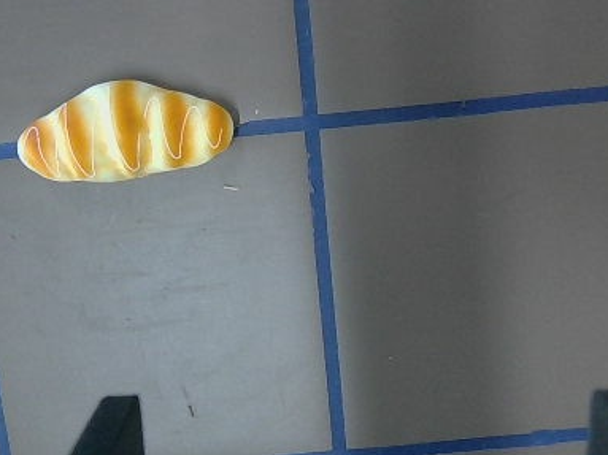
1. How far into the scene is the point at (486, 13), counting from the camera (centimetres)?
about 47.7 centimetres
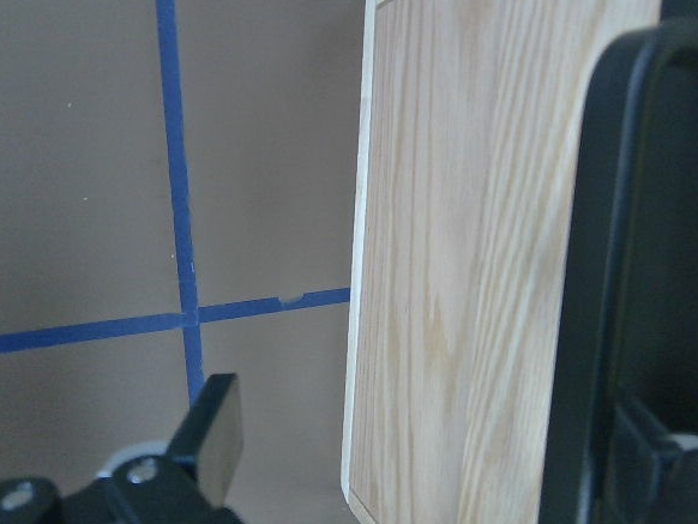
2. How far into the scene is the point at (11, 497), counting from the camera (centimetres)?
about 9.4 centimetres
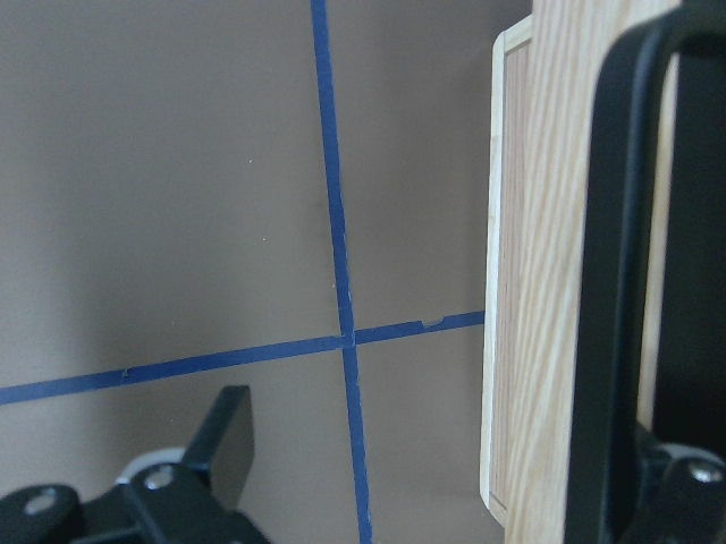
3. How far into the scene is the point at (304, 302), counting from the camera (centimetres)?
about 34.9 centimetres
